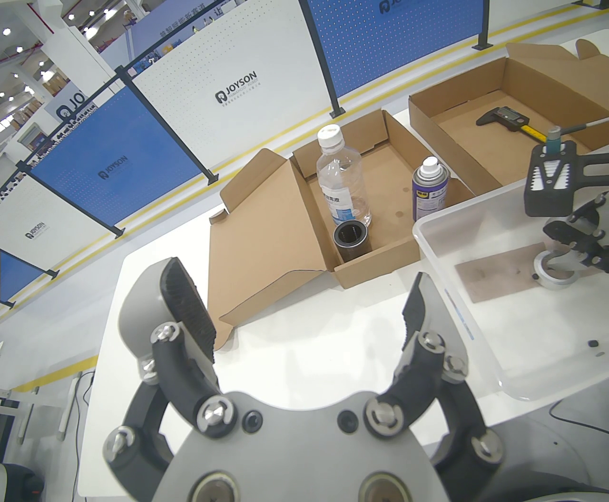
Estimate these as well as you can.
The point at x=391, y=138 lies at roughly 472 millimeters from the camera.
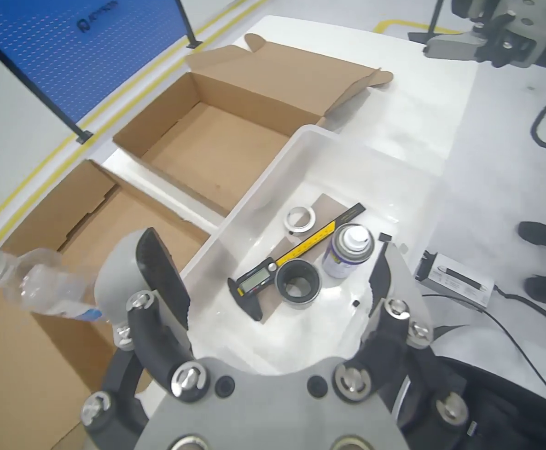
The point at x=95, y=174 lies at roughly 382 millimeters from the camera.
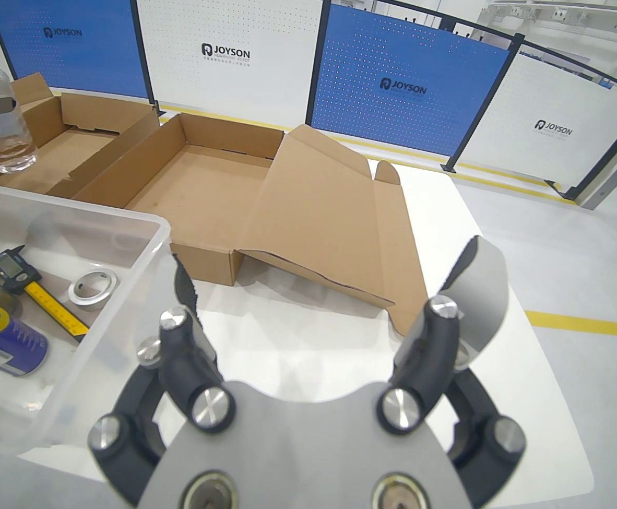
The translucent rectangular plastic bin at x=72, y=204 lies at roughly 240 millimeters from the camera.
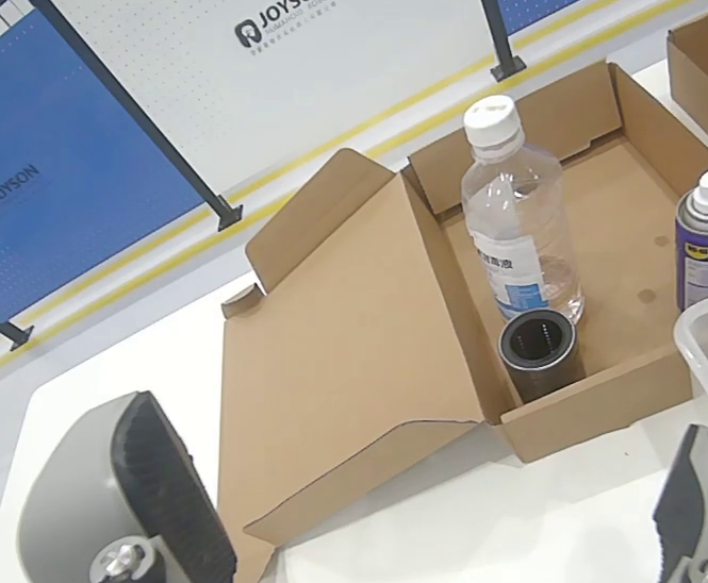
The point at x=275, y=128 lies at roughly 2576 millimeters from the camera.
